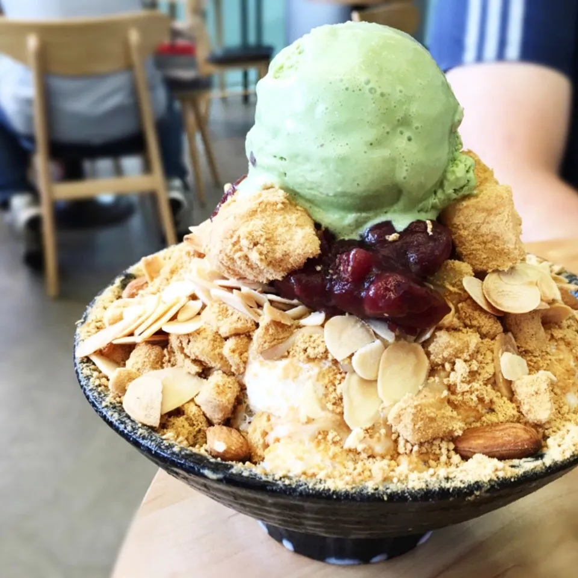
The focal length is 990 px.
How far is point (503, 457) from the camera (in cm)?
25.5
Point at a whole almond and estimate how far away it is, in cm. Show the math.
Position in the image: (499, 441)
Edge pixels: (453, 442), (541, 440)
Span in pixels = sqrt((541 - 453)**2 + (442 - 440)**2) = 88 px
True span ~ 2.3 cm
Distance = focal length * true span / span in pixels = 990 * 2.3 / 88 = 25.9 cm
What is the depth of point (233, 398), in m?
0.272
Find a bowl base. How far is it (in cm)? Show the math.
Position in the image: (344, 546)
Edge pixels: (261, 527), (422, 542)
Span in pixels = sqrt((422 - 261)**2 + (542 - 527)**2) = 162 px
True span ~ 4.9 cm
Distance = focal length * true span / span in pixels = 990 * 4.9 / 162 = 29.9 cm
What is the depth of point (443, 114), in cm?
27.7
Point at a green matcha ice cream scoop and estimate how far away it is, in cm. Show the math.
Position in the image: (359, 129)
Edge pixels: (263, 78), (471, 190)
Span in pixels = sqrt((471 - 263)**2 + (190 - 78)**2) = 236 px
True span ~ 6.5 cm
Distance = focal length * true span / span in pixels = 990 * 6.5 / 236 = 27.3 cm
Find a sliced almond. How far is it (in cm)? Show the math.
Position in the image: (498, 351)
Edge pixels: (503, 395), (504, 333)
Span in pixels = sqrt((504 - 503)**2 + (395 - 333)**2) = 62 px
True span ~ 1.7 cm
Distance = focal length * true span / span in pixels = 990 * 1.7 / 62 = 27.1 cm
